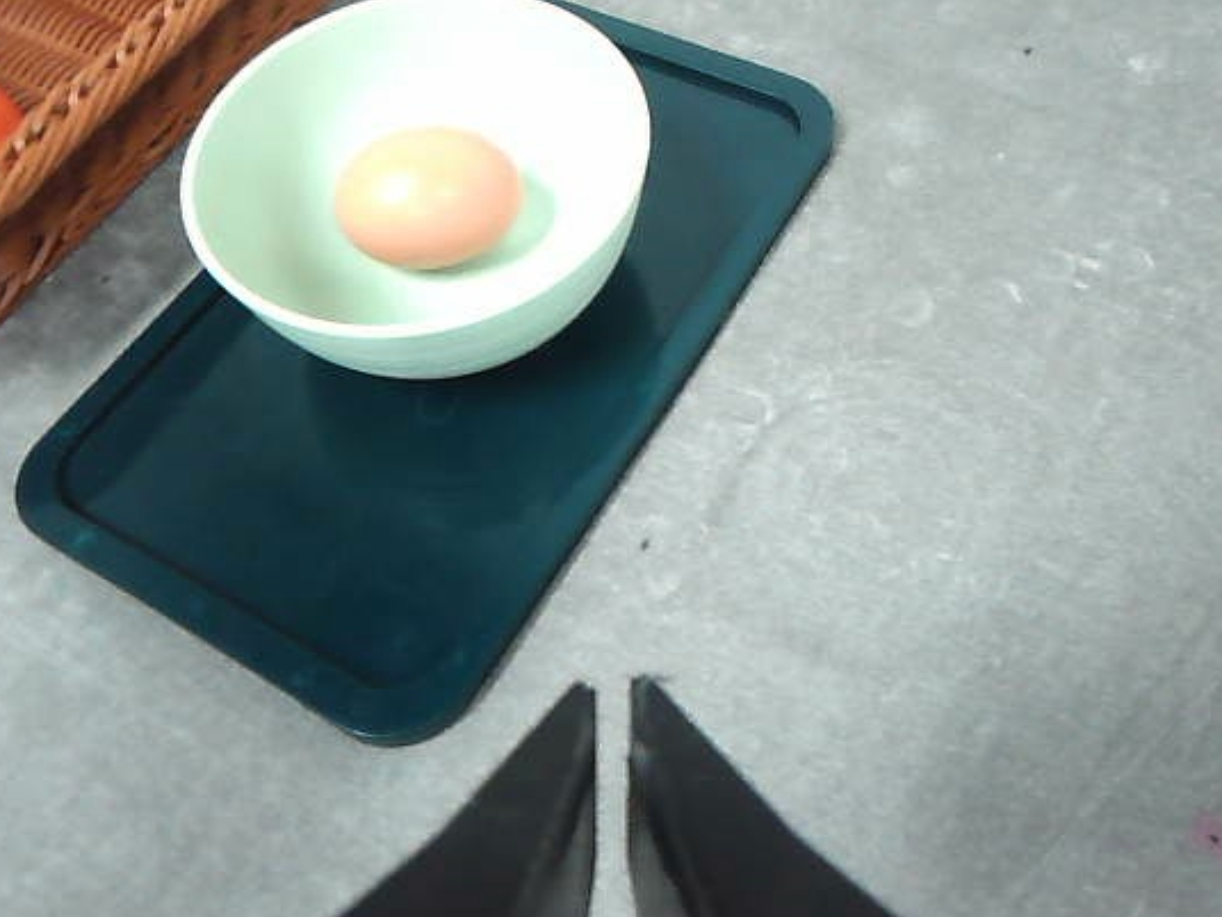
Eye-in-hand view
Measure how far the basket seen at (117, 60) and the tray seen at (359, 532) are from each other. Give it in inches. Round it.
roughly 7 in
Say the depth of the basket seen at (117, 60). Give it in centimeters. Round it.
roughly 33 cm
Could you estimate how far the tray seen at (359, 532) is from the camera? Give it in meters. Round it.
roughly 0.30 m
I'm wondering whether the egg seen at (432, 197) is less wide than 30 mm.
no
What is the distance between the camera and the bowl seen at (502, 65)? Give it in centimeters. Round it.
roughly 33 cm
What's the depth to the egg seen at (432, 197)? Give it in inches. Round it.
roughly 12 in
